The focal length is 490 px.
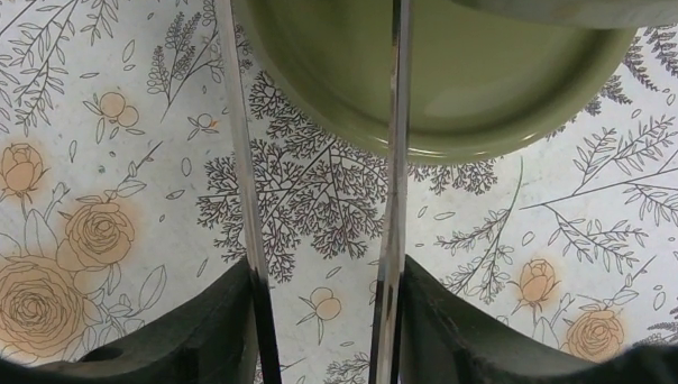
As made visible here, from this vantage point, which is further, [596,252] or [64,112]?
[596,252]

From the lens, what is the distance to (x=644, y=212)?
216 mm

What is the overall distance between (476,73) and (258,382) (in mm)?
157

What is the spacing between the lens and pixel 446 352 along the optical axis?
0.262ft

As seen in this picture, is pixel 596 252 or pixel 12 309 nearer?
pixel 12 309

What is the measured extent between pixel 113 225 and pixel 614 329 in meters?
0.223

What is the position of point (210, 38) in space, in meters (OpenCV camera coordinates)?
(-0.051, -0.061, 0.193)

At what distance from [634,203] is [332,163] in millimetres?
135

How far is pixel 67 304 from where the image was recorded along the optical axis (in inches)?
7.68

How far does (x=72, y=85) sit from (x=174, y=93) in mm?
40

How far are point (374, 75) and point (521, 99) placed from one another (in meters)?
0.060

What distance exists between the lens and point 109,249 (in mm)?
195

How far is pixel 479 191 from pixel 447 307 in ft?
0.388

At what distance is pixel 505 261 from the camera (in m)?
0.212

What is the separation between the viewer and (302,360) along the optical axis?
206mm

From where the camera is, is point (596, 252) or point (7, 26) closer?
point (7, 26)

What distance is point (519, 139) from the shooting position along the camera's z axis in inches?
7.58

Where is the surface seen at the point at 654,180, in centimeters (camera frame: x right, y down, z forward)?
(13.9, -0.5, 21.5)

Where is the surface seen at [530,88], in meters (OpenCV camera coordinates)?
(0.077, -0.042, 0.197)

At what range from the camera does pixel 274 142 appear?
0.650ft

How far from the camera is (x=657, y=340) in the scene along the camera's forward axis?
0.727ft
